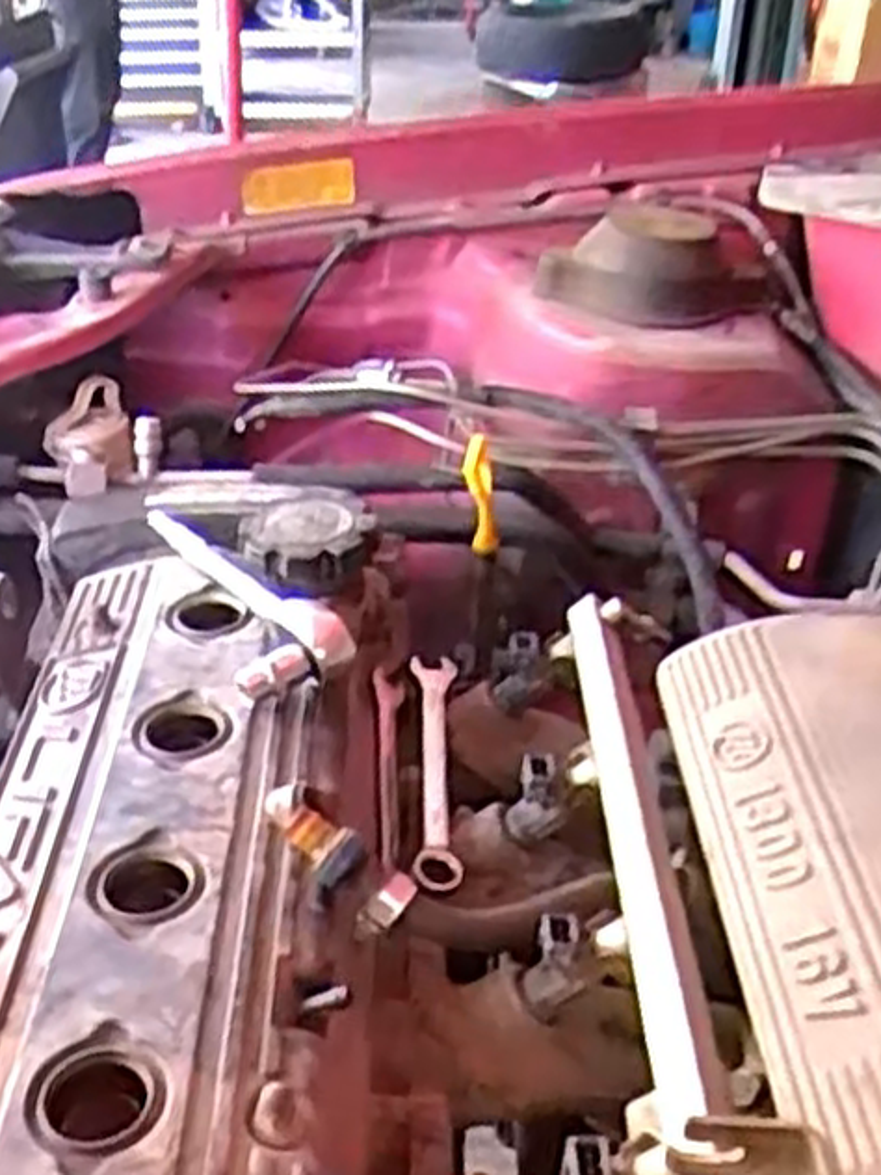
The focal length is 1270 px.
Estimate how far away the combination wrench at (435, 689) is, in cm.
57.7
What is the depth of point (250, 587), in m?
0.589
